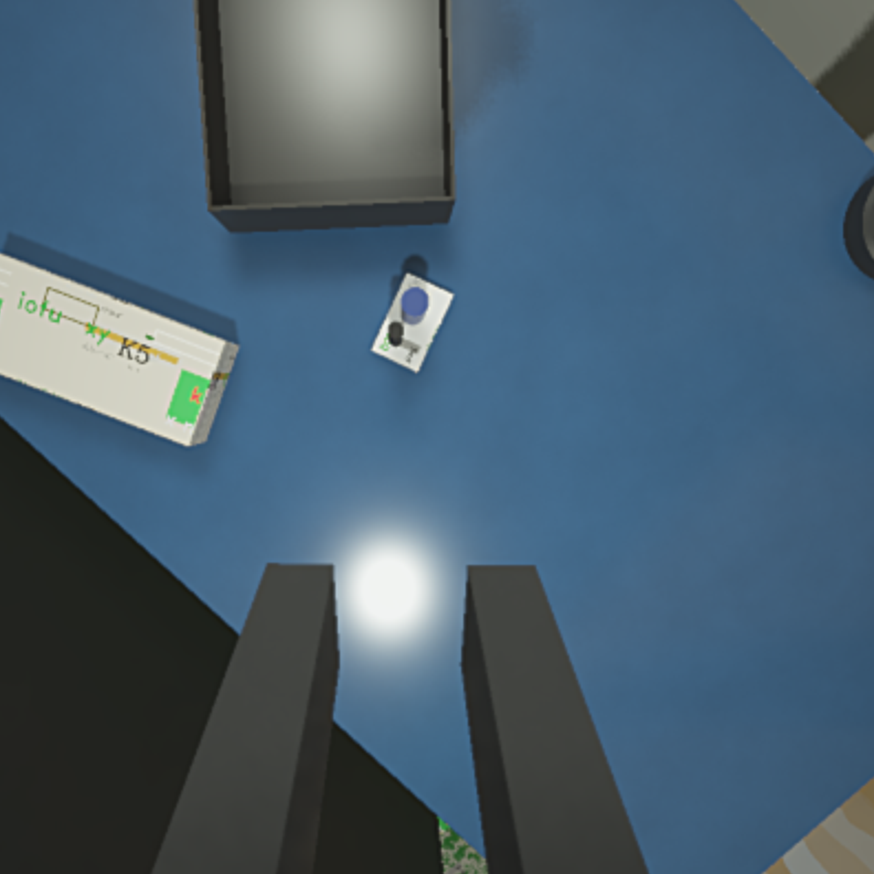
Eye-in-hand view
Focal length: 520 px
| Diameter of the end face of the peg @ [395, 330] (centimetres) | 1.1 cm |
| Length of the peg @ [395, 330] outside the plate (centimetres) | 6.8 cm |
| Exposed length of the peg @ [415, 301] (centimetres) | 5.0 cm |
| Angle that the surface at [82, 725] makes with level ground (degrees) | 90° |
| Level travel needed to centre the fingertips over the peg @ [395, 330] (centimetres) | 7.7 cm |
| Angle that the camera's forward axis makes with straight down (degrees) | 7° |
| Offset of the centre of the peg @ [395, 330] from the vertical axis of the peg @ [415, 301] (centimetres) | 2.5 cm |
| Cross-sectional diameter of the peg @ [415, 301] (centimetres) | 2.0 cm |
